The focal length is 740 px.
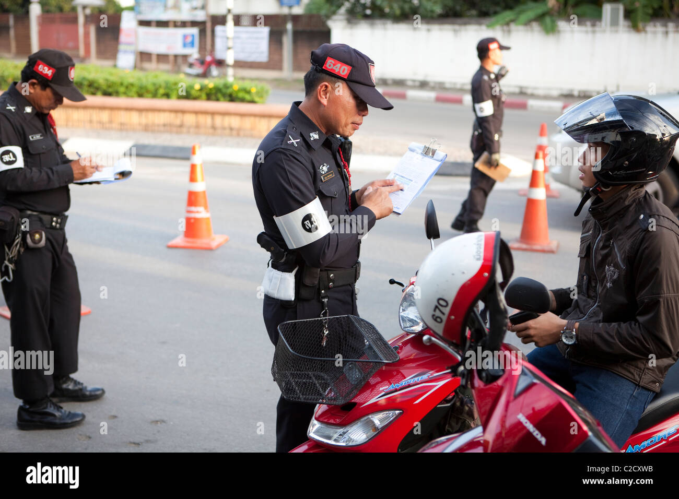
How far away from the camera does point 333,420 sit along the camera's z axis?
2.49m

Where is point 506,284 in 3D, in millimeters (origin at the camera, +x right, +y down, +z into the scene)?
(470, 99, 2072)

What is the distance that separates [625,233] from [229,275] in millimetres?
4874

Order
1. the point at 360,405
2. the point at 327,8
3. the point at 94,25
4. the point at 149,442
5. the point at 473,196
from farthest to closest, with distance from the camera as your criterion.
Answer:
the point at 94,25 > the point at 327,8 > the point at 473,196 > the point at 149,442 > the point at 360,405

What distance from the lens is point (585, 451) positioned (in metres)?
1.80

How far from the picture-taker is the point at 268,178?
9.25 ft

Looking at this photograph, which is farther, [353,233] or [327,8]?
[327,8]

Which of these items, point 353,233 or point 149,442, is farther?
point 149,442

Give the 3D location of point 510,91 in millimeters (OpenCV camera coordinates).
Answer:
(5437, -5022, 23391)

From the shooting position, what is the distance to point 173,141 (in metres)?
14.1

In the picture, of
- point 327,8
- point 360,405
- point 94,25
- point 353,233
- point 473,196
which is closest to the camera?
point 360,405

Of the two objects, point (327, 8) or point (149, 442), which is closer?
point (149, 442)

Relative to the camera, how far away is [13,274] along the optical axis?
14.0 ft

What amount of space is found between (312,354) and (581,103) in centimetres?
143

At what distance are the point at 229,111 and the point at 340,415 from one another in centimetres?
1222

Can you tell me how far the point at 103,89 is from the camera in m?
15.8

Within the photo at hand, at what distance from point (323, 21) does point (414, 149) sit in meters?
26.6

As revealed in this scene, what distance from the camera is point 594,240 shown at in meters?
2.74

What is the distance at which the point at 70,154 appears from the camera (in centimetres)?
538

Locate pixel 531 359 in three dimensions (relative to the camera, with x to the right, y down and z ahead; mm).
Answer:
(768, 440, 2943)

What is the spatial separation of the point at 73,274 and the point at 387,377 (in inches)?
108

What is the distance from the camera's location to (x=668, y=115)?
8.47ft

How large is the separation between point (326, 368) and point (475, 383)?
63cm
